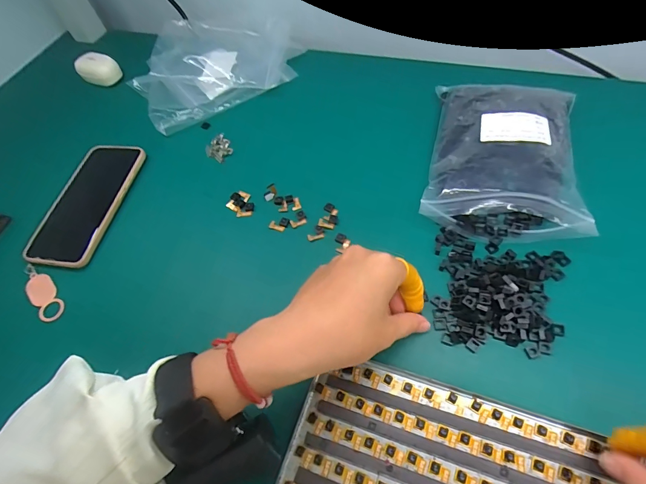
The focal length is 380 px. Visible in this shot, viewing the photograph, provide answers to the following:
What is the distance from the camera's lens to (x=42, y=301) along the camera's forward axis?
1.187 feet

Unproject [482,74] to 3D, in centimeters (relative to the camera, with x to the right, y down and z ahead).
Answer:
(22.0, -23.1, 51.7)

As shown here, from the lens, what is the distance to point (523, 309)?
0.984 feet

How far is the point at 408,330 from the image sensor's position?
0.935 feet

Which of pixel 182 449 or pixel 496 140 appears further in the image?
pixel 496 140

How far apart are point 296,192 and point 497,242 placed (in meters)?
0.207

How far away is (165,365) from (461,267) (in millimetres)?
245

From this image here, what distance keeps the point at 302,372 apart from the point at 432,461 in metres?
0.118

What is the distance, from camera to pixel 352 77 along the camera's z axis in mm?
537

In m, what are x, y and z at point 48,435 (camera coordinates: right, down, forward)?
(-0.152, 0.107, 0.208)

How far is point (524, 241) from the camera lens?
0.328 meters

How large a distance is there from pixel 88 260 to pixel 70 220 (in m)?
0.083

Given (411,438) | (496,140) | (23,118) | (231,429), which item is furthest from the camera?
(23,118)

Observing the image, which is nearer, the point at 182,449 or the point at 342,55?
the point at 182,449

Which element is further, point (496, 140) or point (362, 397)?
point (496, 140)

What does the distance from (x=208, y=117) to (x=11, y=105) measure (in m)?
0.275

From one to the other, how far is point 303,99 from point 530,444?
45.8 centimetres

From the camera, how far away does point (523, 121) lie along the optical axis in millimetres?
347

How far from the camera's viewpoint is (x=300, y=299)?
258 millimetres

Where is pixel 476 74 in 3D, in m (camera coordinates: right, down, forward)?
(0.212, -0.232, 0.519)

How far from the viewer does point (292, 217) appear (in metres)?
0.387

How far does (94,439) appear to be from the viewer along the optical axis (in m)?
0.204

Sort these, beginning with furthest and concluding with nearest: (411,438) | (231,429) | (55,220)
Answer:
1. (55,220)
2. (411,438)
3. (231,429)
